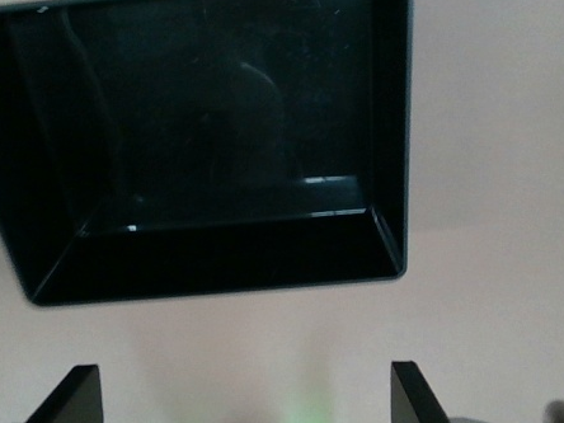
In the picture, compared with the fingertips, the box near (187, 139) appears higher.
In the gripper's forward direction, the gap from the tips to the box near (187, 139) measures 30.4 centimeters.
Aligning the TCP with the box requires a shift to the left.
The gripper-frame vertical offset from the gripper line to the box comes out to 7.4 centimeters up.
